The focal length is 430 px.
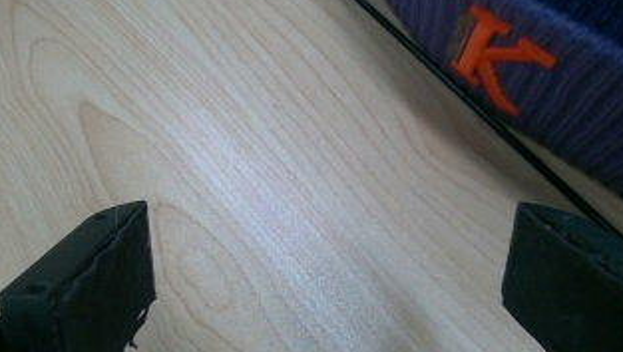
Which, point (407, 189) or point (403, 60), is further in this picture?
point (403, 60)

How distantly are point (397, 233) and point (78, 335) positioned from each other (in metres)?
0.109

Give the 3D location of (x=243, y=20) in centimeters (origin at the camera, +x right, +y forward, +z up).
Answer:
(-3.0, 19.2, 6.8)

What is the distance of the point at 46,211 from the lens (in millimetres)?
147

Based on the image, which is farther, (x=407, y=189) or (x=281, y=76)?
(x=281, y=76)

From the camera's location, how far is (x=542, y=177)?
0.164 metres

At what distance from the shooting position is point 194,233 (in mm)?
147

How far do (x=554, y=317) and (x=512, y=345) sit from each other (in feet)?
0.206

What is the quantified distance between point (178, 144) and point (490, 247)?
0.389 ft

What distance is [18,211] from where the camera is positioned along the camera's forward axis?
0.147 m

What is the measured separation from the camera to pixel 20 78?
172mm

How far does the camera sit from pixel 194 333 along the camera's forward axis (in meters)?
0.132

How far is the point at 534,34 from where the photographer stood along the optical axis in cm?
12.9

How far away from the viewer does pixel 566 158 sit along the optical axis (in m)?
0.160

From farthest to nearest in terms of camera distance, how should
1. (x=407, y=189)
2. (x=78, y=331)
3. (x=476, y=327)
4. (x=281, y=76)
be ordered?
1. (x=281, y=76)
2. (x=407, y=189)
3. (x=476, y=327)
4. (x=78, y=331)

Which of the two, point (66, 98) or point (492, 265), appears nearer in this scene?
point (492, 265)

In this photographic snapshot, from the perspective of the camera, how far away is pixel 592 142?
0.464 feet

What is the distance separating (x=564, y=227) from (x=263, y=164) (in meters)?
0.103

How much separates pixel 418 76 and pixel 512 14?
2.18 inches

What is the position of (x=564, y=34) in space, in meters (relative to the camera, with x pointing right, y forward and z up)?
(0.069, 0.122, 0.038)

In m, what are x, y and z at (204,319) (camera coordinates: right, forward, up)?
(-0.034, 0.134, -0.046)

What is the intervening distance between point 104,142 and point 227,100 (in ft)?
0.164

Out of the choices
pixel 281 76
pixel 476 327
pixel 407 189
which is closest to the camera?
pixel 476 327
